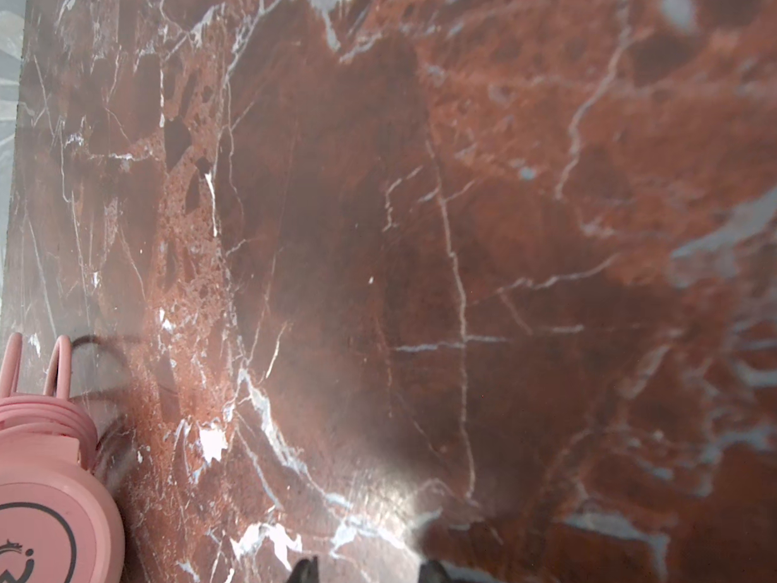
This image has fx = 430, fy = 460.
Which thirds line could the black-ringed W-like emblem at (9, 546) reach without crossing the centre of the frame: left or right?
Left

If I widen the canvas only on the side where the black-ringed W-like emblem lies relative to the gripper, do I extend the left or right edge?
Left

